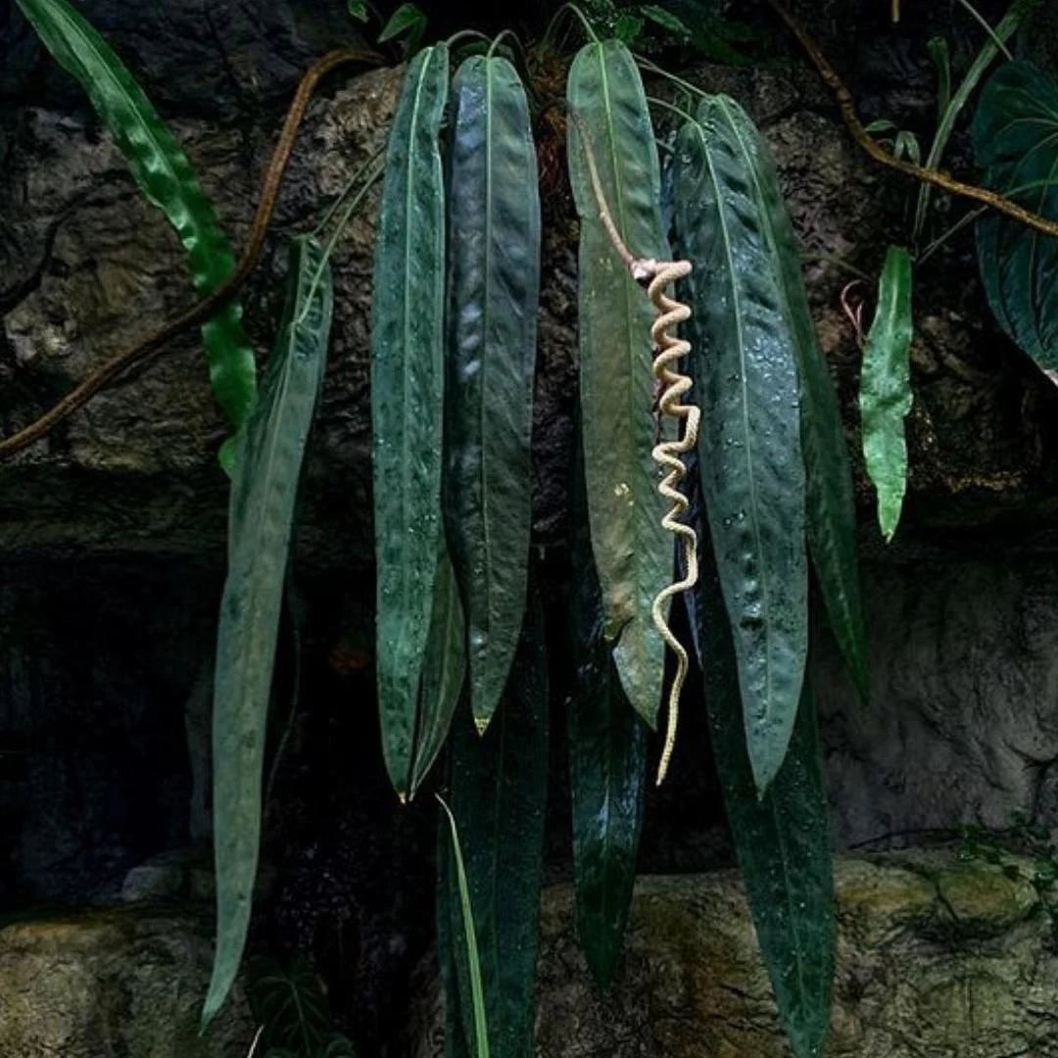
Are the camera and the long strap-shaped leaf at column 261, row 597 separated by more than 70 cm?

Yes.

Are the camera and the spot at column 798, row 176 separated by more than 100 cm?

Yes.

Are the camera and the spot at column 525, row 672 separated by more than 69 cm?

Yes.

